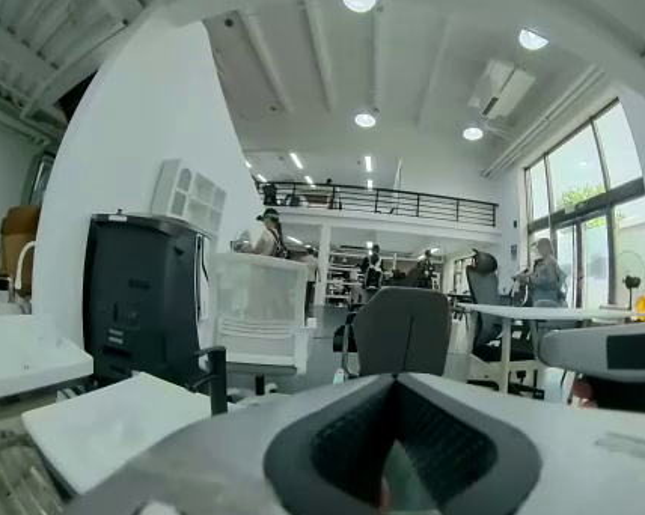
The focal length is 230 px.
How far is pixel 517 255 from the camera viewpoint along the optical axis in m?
4.071

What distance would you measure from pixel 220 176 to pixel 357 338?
11.087ft

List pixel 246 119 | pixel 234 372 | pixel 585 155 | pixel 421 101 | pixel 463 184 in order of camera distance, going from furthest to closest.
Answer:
pixel 246 119 → pixel 463 184 → pixel 421 101 → pixel 585 155 → pixel 234 372

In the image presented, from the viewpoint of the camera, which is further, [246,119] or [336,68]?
[246,119]

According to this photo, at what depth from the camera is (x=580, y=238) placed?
2379mm

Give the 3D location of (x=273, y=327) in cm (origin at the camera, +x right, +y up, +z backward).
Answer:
(-22.8, -31.3, -103.3)

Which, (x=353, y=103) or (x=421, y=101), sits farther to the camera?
(x=353, y=103)

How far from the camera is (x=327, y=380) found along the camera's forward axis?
1.681 m

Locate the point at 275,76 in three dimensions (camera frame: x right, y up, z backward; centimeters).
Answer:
(-141.0, 443.2, -491.6)

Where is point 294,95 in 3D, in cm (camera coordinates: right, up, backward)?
(-97.7, 443.3, -568.0)

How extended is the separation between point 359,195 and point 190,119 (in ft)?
14.969

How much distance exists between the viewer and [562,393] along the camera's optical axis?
3.209ft

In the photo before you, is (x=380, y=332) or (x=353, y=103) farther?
(x=353, y=103)

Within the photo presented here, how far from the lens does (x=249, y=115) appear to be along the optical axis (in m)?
6.625

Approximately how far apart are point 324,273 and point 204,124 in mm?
4103

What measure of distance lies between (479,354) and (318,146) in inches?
257.41

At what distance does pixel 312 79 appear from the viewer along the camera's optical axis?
504.6 cm

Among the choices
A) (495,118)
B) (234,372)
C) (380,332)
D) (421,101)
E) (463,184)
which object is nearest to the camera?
(380,332)

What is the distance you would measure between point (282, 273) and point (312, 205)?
5.850 meters

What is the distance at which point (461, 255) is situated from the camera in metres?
5.933

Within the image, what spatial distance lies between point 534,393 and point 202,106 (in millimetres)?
4583

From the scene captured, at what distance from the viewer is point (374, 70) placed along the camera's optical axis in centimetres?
408.3

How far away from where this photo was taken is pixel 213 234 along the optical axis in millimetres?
3150
